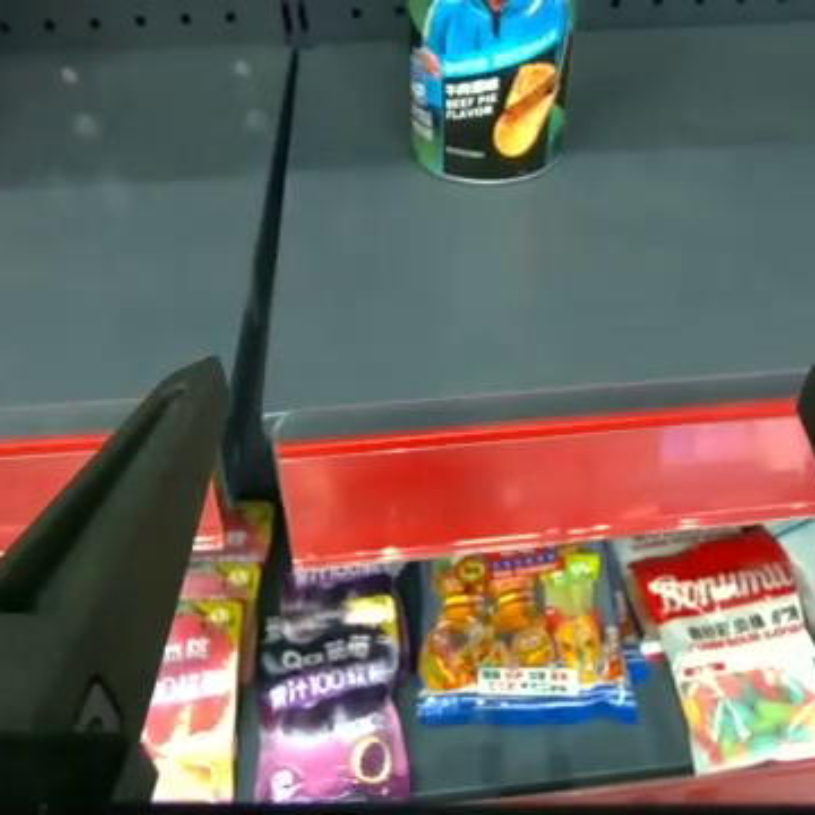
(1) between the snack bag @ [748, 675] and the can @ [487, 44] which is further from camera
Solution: It would be the snack bag.
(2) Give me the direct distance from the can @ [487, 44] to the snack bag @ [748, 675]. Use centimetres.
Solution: About 48.7 centimetres.
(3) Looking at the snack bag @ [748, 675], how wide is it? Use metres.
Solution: About 0.109 metres across.
